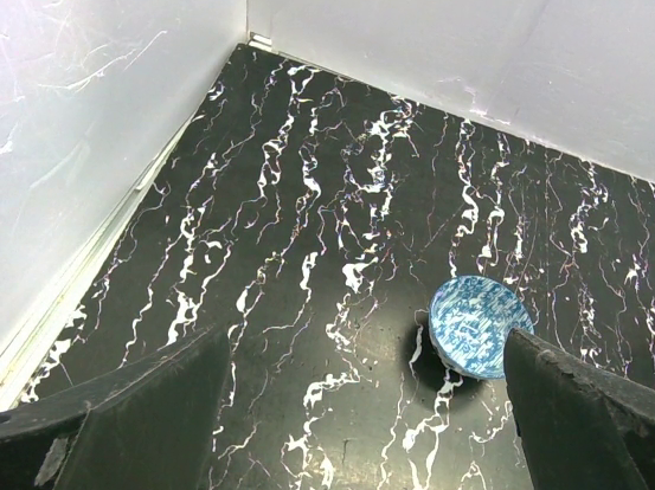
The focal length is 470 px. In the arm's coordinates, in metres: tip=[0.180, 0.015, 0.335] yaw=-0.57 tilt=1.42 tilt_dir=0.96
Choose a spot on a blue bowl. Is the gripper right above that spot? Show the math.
Blue bowl: pixel (475, 311)
Where the gripper would land: (281, 474)
Gap right in the image ≈ 0.202 m
Gap up in the image ≈ 0.180 m
Image right, in the arm's axes = (cos(yaw), sin(yaw)) = (cos(-0.57), sin(-0.57)) = (0.842, -0.540)
Image up, in the arm's axes = (-sin(yaw), cos(yaw)) = (0.540, 0.842)
Move = gap right × image right + gap up × image up = 0.202 × (0.842, -0.540) + 0.180 × (0.540, 0.842) = (0.267, 0.042) m
Target = tip + move = (0.180, 0.015) + (0.267, 0.042) = (0.447, 0.057) m
Distance to move = √(0.267² + 0.042²) = 0.270 m
Lined up (within 0.02 m)? 0.270 ≥ 0.02, so no
